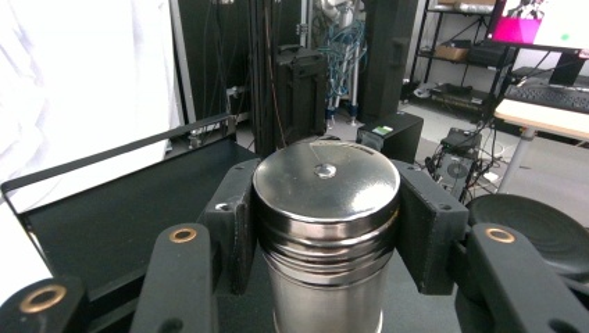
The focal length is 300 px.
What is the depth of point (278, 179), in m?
0.084
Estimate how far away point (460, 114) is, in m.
2.584
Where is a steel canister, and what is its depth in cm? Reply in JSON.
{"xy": [327, 229], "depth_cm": 7.0}
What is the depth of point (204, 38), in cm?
177.3
